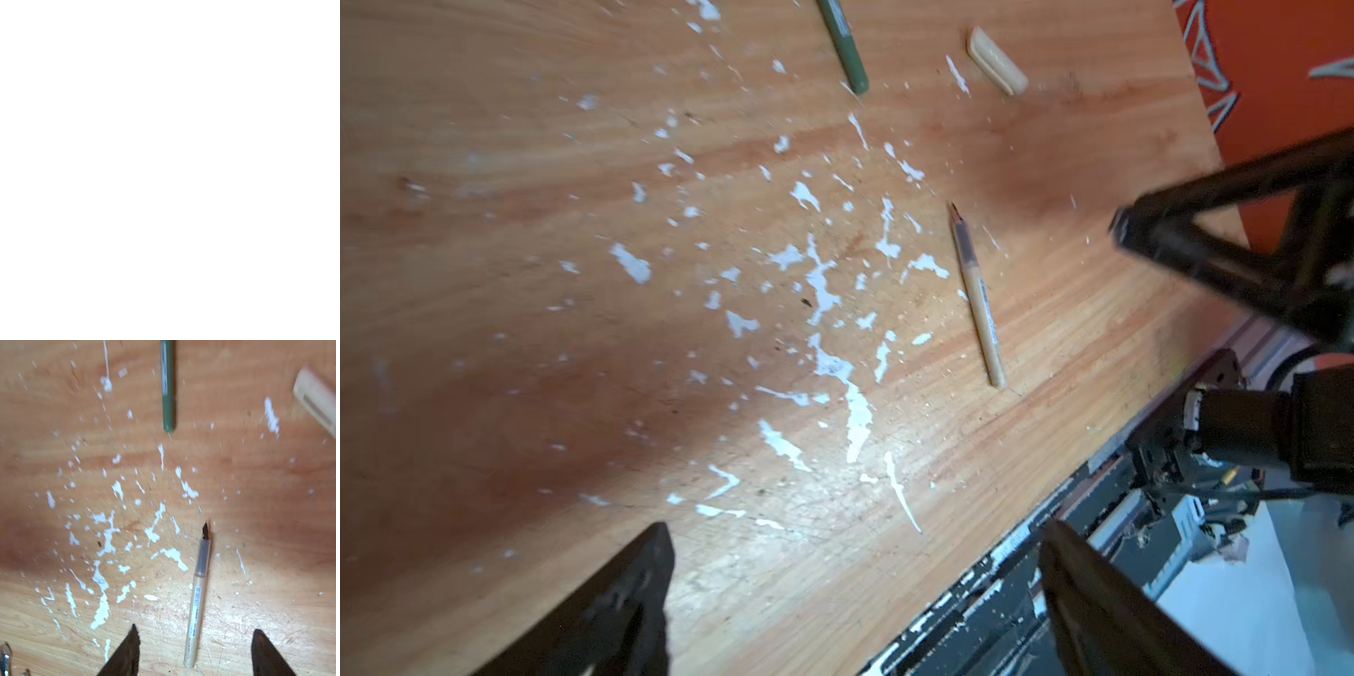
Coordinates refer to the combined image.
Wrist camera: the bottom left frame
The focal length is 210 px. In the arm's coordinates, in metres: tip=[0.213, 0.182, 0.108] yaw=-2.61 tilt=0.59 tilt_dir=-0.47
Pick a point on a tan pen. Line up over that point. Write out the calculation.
Tan pen: pixel (197, 599)
Where the gripper would land: (231, 584)
Offset right in the picture ≈ -0.030 m
Offset up in the picture ≈ -0.013 m
Picture right, in the arm's axes = (cos(yaw), sin(yaw)) = (cos(-2.61), sin(-2.61)) = (-0.862, -0.507)
Picture up, in the arm's axes = (-sin(yaw), cos(yaw)) = (0.507, -0.862)
Move = offset right × picture right + offset up × picture up = -0.030 × (-0.862, -0.507) + (-0.013) × (0.507, -0.862) = (0.019, 0.026) m
New position = tip + move = (0.213, 0.182) + (0.019, 0.026) = (0.232, 0.208) m
Length of the move = √(0.019² + 0.026²) = 0.032 m
Lined up to begin with (within 0.02 m)? 0.032 ≥ 0.02, so no
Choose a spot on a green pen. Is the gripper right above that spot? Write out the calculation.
Green pen: pixel (168, 385)
Where the gripper would land: (231, 584)
Offset right in the picture ≈ -0.053 m
Offset up in the picture ≈ 0.169 m
Picture right, in the arm's axes = (cos(yaw), sin(yaw)) = (cos(-2.61), sin(-2.61)) = (-0.862, -0.507)
Picture up, in the arm's axes = (-sin(yaw), cos(yaw)) = (0.507, -0.862)
Move = offset right × picture right + offset up × picture up = -0.053 × (-0.862, -0.507) + 0.169 × (0.507, -0.862) = (0.131, -0.119) m
New position = tip + move = (0.213, 0.182) + (0.131, -0.119) = (0.344, 0.063) m
Length of the move = √(0.131² + (-0.119)²) = 0.177 m
Lined up (within 0.02 m)? 0.177 ≥ 0.02, so no
